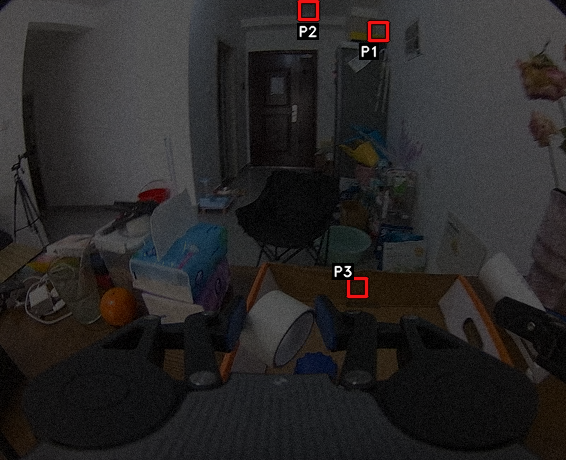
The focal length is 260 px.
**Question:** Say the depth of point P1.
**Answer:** Roughly 8.0 ft

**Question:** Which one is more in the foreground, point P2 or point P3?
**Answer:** Point P3

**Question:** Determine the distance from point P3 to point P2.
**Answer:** Roughly 14.2 ft

